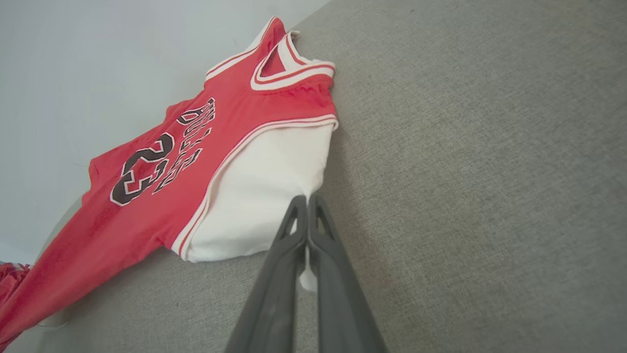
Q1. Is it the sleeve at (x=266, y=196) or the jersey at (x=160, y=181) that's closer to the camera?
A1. The sleeve, I think.

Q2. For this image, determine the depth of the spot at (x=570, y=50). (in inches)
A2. I'd say 5.0 inches.

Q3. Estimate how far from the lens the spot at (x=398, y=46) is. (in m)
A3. Approximately 0.197 meters.

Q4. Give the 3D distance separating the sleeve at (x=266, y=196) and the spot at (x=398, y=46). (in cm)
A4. Somewhere around 15.8 centimeters.

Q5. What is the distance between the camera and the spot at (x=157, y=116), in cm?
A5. 61.0 centimeters from the camera.

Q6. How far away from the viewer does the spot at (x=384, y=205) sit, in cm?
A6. Around 14.5 centimeters.

